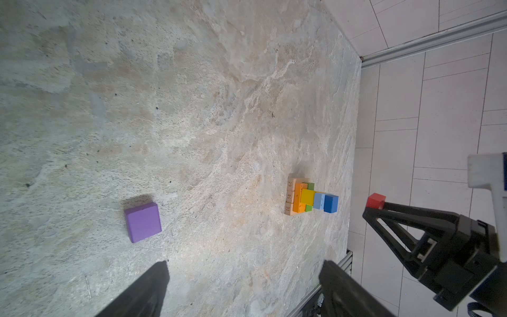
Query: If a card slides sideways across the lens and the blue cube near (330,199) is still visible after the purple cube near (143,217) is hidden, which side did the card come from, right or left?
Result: left
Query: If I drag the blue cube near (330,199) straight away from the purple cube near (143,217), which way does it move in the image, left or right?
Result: right
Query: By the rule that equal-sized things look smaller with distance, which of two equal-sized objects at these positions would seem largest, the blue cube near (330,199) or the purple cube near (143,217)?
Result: the purple cube
